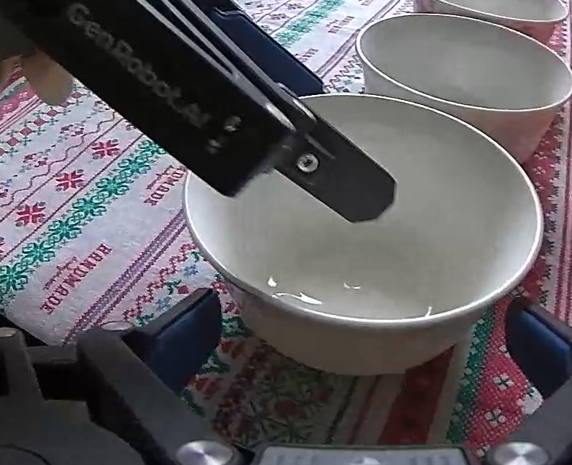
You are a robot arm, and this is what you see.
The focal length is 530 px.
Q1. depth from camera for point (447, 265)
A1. ~0.173 m

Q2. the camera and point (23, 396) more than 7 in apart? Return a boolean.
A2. false

